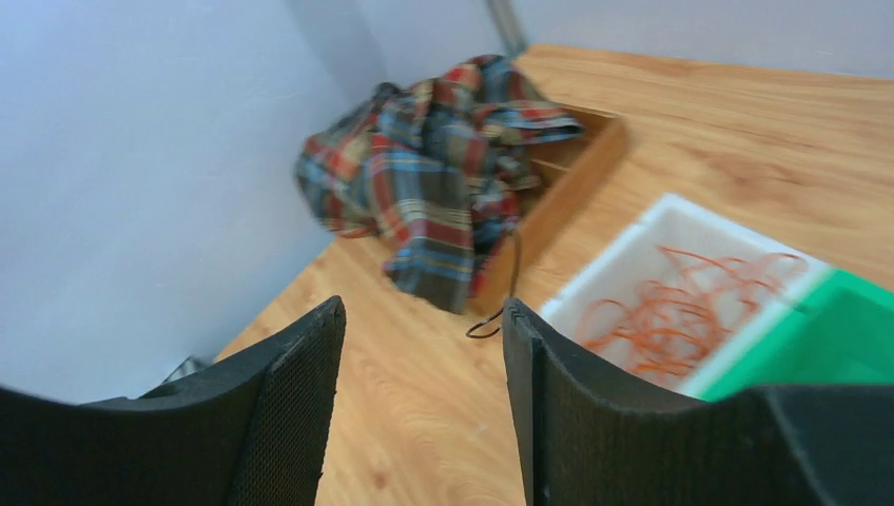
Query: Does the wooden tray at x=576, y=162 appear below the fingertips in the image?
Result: no
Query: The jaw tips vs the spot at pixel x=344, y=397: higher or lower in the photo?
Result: higher
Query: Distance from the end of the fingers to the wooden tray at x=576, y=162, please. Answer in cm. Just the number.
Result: 36.9
